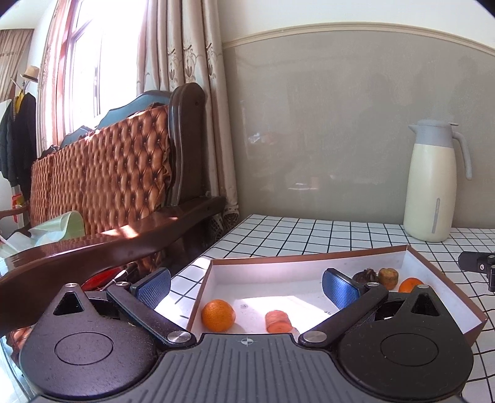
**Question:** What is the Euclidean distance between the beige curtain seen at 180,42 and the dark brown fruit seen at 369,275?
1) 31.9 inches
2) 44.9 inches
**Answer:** 1

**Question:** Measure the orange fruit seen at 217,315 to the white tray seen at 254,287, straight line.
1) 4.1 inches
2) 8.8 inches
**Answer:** 1

